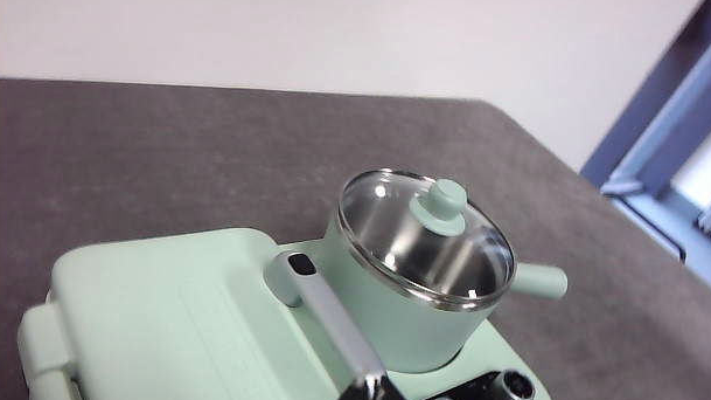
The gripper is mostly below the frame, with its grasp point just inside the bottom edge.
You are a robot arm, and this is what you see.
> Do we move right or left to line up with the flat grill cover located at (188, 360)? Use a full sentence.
The flat grill cover located at (188, 360) lies to the gripper's left.
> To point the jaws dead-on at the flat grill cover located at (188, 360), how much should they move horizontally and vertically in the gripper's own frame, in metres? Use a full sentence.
The gripper should go 0.115 metres to the left and 0.100 metres down.
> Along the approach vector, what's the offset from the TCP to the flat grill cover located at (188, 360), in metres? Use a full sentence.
The remaining forward travel before the fingers are even with the flat grill cover located at (188, 360) is 0.186 metres.
